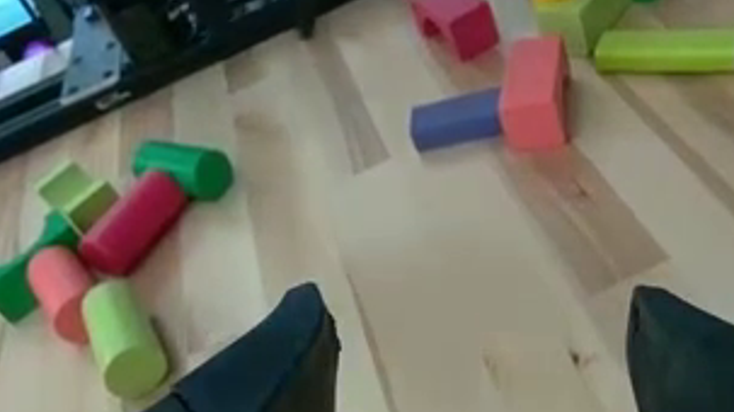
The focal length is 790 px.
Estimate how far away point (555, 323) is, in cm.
32.6
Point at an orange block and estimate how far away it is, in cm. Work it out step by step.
Pixel: (538, 61)
Edges: (502, 91), (563, 93)
Apparent span = √((563 − 502)² + (93 − 91)²) = 61 px
Physical span ≈ 3.1 cm
Depth = focal length × physical span / apparent span = 790 × 3.1 / 61 = 40.1 cm
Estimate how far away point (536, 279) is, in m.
0.346
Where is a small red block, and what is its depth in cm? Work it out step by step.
Pixel: (136, 221)
Edges: (94, 267), (176, 181)
Apparent span = √((176 − 94)² + (267 − 181)²) = 119 px
Physical span ≈ 6.7 cm
Depth = focal length × physical span / apparent span = 790 × 6.7 / 119 = 44.5 cm
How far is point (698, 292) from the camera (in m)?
0.313
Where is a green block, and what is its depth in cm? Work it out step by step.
Pixel: (199, 170)
Edges: (133, 163), (231, 178)
Apparent span = √((231 − 133)² + (178 − 163)²) = 99 px
Physical span ≈ 6.3 cm
Depth = focal length × physical span / apparent span = 790 × 6.3 / 99 = 50.3 cm
